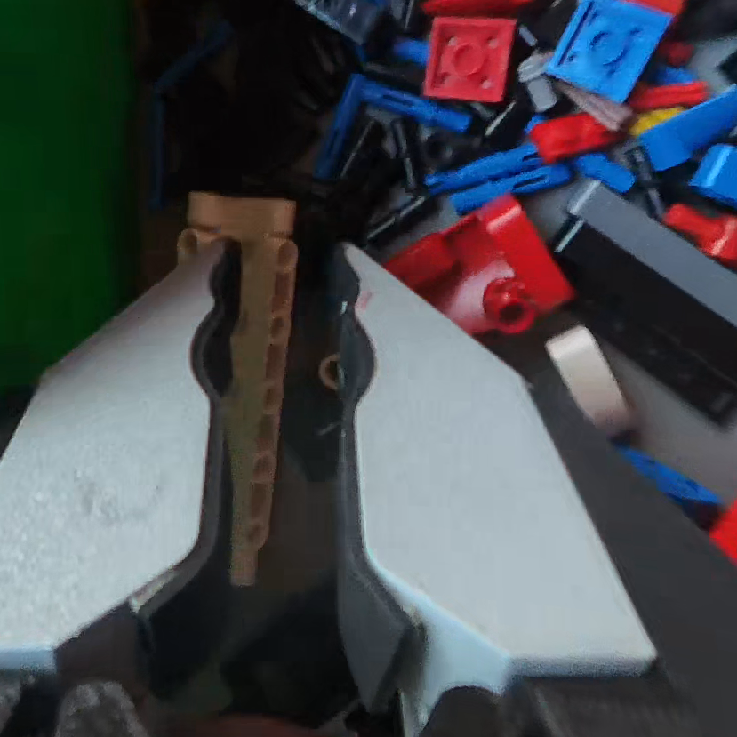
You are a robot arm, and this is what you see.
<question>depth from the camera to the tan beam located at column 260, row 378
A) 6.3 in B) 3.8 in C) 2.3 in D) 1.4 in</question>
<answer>A)</answer>
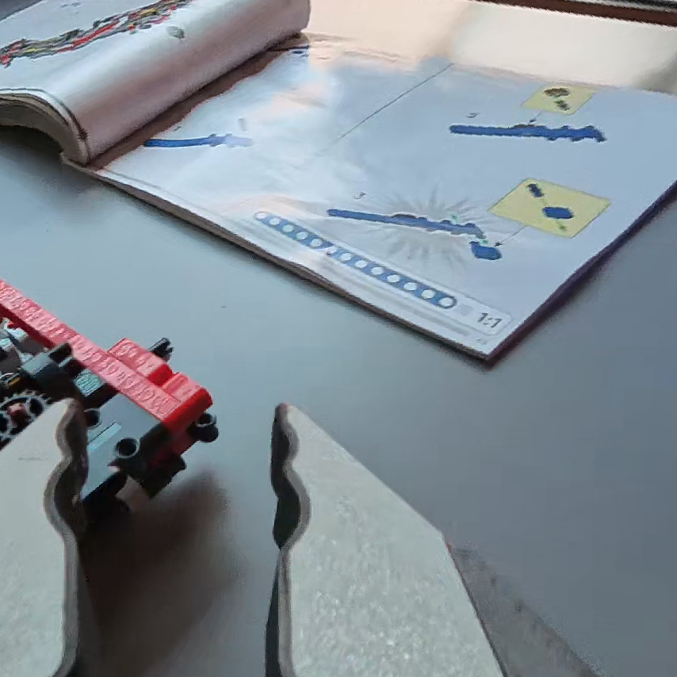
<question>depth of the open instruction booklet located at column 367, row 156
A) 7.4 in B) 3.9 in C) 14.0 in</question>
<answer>C)</answer>
